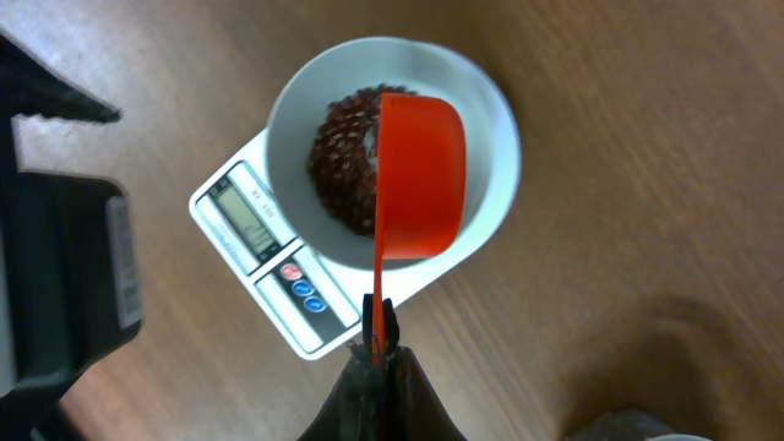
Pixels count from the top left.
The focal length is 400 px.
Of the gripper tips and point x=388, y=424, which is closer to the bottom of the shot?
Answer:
Point x=388, y=424.
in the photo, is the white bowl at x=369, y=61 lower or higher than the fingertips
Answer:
Higher.
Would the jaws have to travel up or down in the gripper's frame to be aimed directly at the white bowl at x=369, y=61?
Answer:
Up.
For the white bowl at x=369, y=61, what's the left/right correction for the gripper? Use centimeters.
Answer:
Left: 1.2 centimeters.
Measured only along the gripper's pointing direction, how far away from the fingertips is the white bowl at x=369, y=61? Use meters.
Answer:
0.160 meters.
